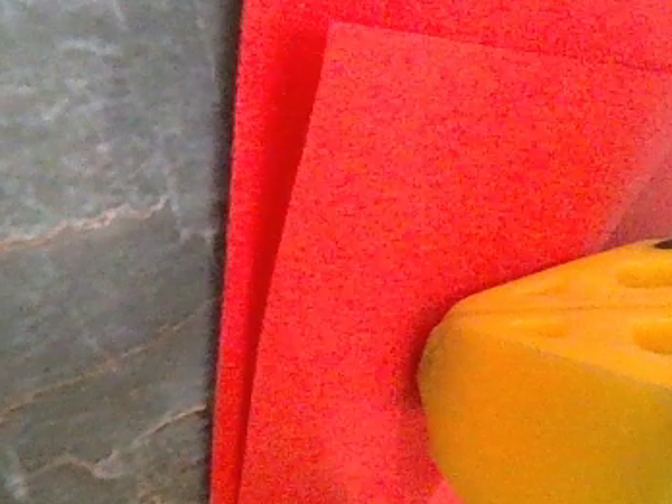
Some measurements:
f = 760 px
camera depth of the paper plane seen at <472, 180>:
92 millimeters
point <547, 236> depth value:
105 millimeters
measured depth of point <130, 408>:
69 millimeters
